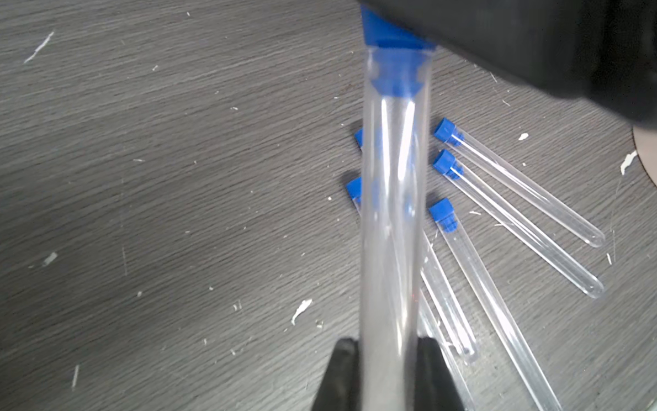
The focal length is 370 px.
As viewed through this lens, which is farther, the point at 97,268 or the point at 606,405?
the point at 606,405

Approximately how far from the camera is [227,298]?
23.0cm

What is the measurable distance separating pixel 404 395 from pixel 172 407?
0.172m

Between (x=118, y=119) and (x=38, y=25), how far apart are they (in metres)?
0.072

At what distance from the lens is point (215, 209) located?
0.235 metres

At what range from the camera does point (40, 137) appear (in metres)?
0.226

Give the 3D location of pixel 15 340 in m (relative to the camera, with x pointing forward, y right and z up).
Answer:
(0.211, -0.149, -0.059)

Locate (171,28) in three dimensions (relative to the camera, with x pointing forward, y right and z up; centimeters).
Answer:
(24.7, -10.2, 11.0)

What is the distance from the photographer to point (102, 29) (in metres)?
0.240

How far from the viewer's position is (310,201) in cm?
24.6

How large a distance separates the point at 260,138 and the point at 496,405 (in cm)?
22.4

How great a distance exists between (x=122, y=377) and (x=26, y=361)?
43 mm

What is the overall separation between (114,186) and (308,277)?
0.397 feet

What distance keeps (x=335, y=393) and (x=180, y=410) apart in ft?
0.563

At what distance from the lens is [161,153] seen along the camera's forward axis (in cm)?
23.5

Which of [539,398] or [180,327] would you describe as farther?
[539,398]

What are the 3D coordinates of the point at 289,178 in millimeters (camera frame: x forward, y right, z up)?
(245, -24, 18)

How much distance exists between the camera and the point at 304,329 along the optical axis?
0.768ft

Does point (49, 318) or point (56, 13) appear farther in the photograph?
point (56, 13)

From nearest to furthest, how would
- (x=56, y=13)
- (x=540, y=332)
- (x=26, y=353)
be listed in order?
1. (x=26, y=353)
2. (x=56, y=13)
3. (x=540, y=332)

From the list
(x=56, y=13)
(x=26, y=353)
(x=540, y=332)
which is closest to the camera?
(x=26, y=353)

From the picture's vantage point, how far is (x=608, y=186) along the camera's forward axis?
29.1 cm

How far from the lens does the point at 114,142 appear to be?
23.1cm
